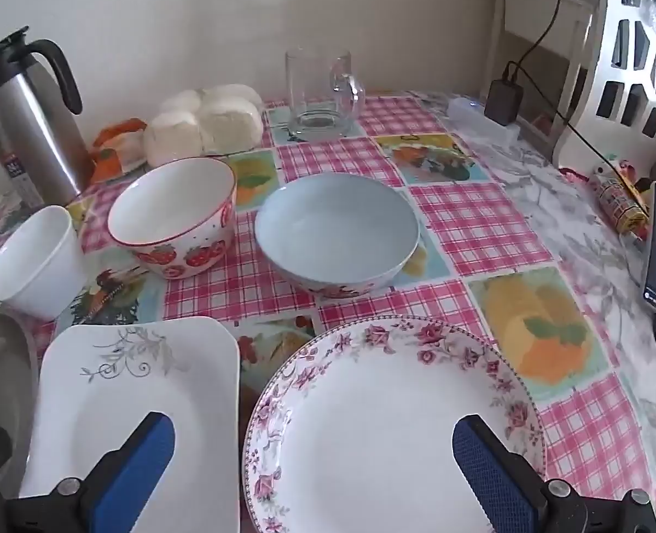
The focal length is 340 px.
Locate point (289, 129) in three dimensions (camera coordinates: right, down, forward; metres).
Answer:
(-0.049, -0.188, 0.430)

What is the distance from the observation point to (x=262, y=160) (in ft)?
1.252

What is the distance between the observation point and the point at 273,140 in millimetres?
421

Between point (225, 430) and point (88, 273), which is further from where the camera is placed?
point (88, 273)

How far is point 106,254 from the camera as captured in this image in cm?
29.3

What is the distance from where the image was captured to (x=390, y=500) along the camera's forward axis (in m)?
0.158

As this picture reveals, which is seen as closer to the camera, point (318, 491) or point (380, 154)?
point (318, 491)

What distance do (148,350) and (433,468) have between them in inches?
8.17

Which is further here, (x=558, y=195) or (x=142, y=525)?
(x=558, y=195)

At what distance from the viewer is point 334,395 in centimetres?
19.8

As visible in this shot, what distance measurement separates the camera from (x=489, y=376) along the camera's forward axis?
0.639 ft

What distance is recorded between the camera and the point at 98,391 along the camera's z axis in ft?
0.635

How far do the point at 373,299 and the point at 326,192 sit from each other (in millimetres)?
94

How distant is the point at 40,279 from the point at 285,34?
51.1 cm

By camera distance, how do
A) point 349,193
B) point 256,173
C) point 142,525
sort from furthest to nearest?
point 256,173 → point 349,193 → point 142,525

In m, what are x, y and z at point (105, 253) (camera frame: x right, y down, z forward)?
(-0.228, -0.021, 0.294)

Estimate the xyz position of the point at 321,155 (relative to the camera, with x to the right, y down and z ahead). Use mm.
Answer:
(-7, -132, 386)

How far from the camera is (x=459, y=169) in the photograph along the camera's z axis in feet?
1.233

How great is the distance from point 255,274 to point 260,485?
167 millimetres

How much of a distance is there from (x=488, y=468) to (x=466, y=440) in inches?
0.58

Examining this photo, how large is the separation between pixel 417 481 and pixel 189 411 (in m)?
0.152

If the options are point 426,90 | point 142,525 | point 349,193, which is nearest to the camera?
point 142,525

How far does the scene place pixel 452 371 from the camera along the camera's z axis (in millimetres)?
206
